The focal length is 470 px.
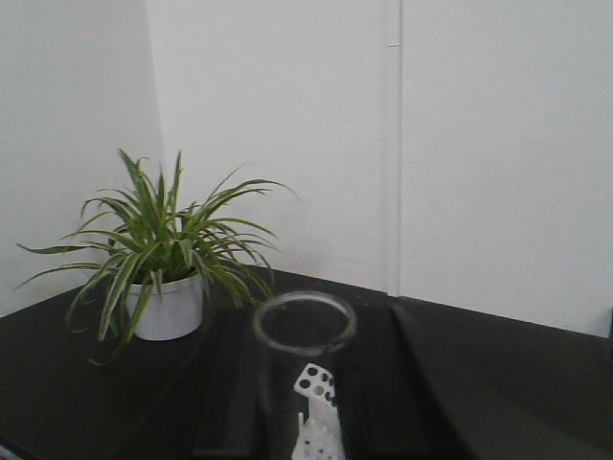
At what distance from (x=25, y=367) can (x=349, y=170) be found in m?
0.762

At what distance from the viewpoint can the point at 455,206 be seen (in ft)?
3.337

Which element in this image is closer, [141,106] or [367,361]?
[367,361]

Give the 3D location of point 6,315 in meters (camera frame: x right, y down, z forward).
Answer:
(-0.668, 0.222, 1.058)

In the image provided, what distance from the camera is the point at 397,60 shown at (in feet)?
3.282

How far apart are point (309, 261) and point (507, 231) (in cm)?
48.6

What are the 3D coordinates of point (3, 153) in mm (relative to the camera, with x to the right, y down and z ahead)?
(-643, -132, 1009)

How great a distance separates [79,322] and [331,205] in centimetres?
62.3

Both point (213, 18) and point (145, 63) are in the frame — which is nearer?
point (213, 18)

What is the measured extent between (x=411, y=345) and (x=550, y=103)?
932 millimetres

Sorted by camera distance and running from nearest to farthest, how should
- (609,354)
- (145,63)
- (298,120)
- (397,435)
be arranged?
(397,435)
(609,354)
(298,120)
(145,63)

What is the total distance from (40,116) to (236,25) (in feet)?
1.634

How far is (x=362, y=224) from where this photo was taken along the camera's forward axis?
1134 mm

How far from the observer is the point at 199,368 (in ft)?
0.302

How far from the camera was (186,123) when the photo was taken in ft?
4.325

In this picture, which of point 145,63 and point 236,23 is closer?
point 236,23

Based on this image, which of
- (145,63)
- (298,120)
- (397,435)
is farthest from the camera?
(145,63)

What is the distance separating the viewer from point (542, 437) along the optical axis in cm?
6.6

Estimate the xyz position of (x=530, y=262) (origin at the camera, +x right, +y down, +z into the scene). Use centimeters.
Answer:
(45.6, 9.5, 97.2)

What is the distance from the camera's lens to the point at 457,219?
1.022 meters

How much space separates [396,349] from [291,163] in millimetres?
1102

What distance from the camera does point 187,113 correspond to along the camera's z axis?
130.8cm

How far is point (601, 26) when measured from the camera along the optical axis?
819mm
